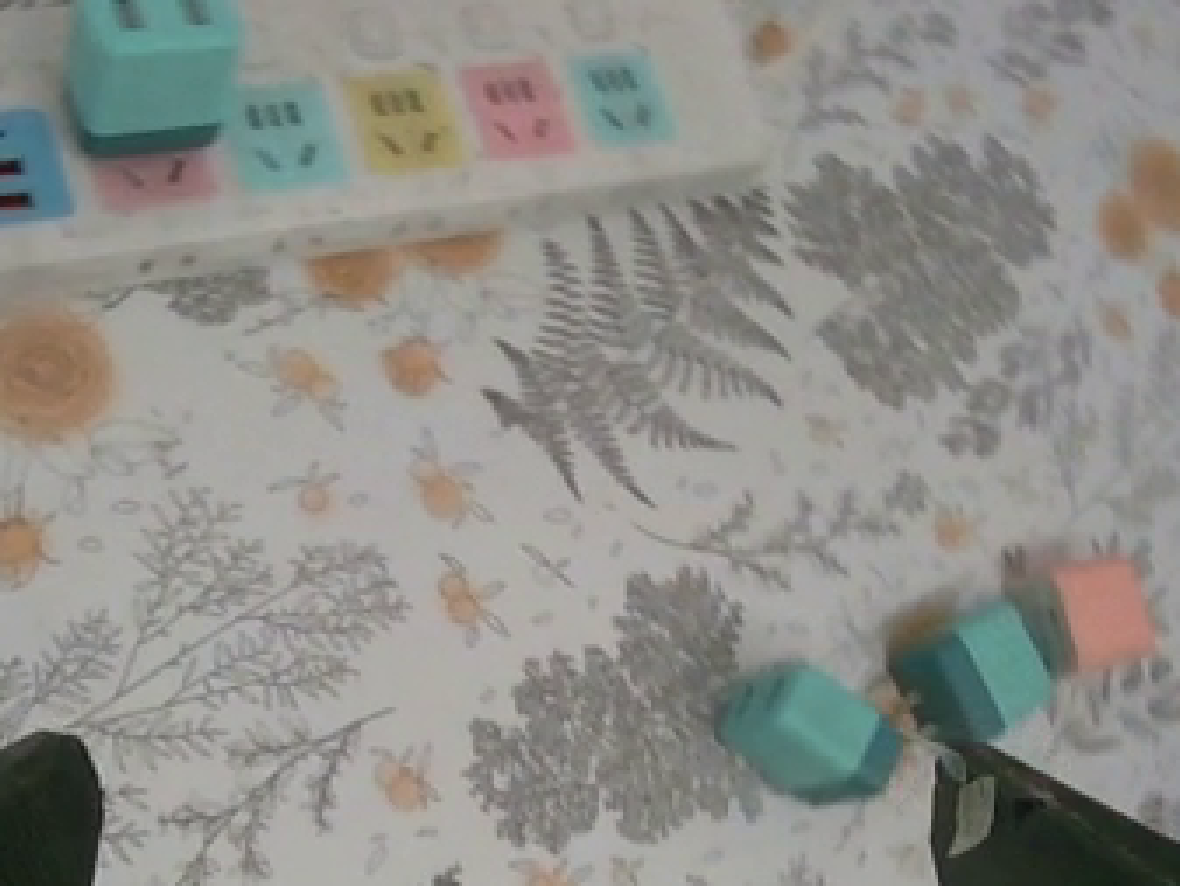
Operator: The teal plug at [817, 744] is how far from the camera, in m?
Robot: 0.433 metres
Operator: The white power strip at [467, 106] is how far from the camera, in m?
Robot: 0.445 metres
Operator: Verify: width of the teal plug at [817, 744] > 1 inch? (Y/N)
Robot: Y
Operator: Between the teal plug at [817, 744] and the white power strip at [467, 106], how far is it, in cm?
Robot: 23.4 centimetres
